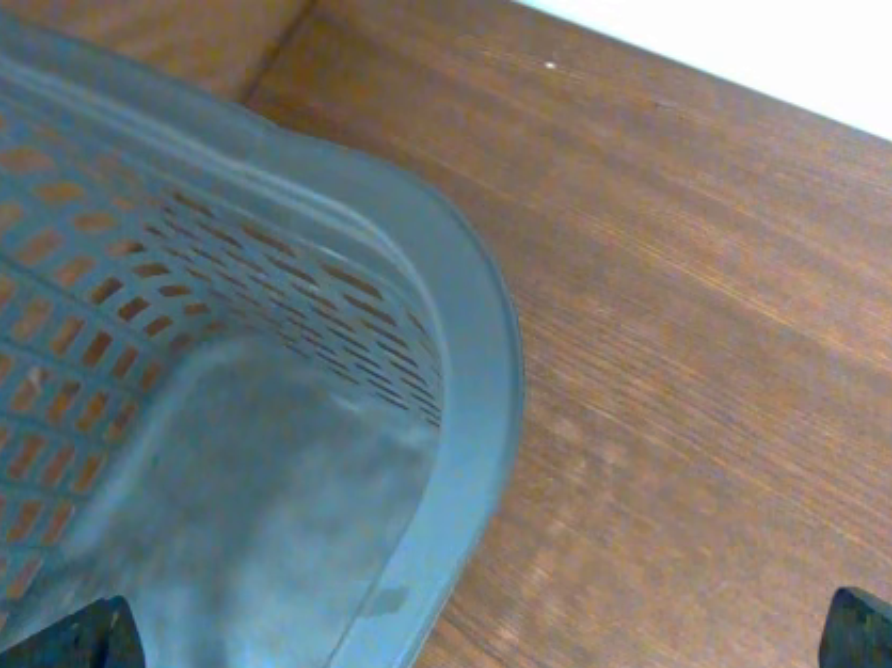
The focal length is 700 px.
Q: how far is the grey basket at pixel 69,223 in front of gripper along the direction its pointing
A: The grey basket at pixel 69,223 is 27.4 centimeters ahead.
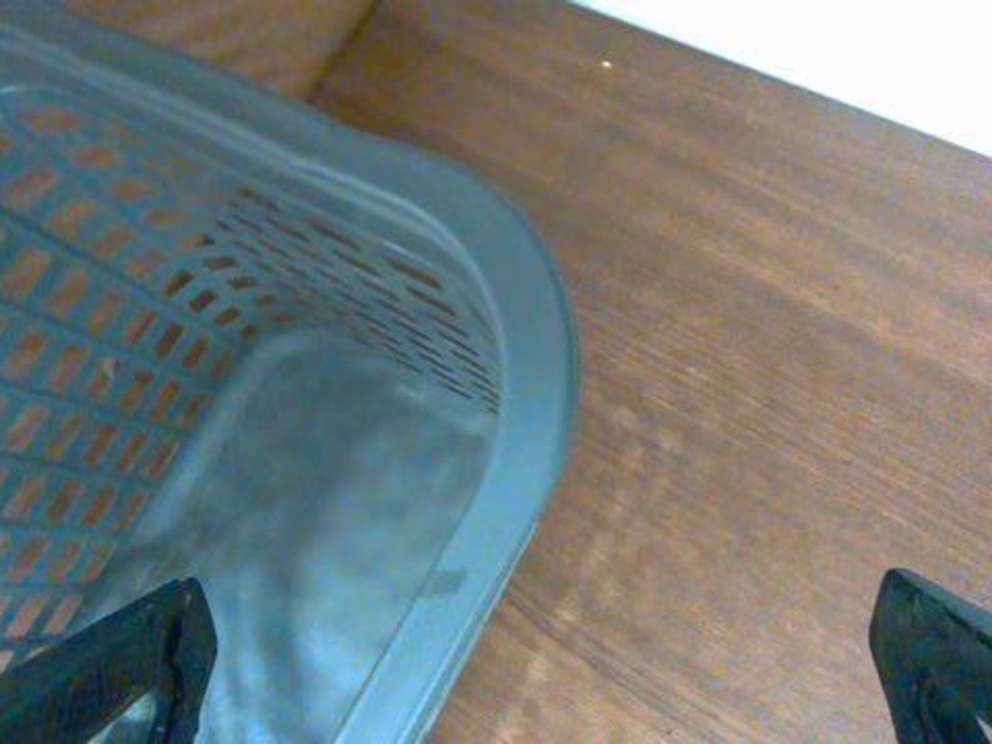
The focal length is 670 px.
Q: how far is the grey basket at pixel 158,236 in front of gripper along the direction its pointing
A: The grey basket at pixel 158,236 is 28.4 centimeters ahead.
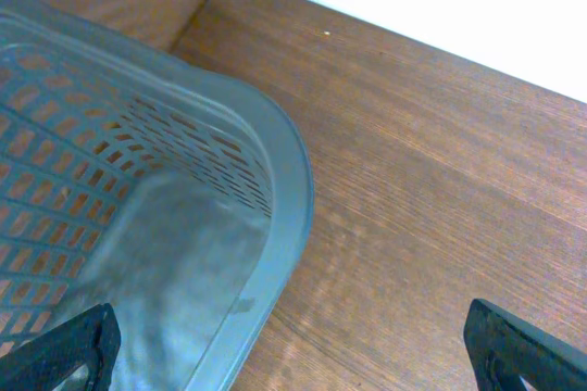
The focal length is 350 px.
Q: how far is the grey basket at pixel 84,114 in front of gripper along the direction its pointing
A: The grey basket at pixel 84,114 is 27.5 centimeters ahead.
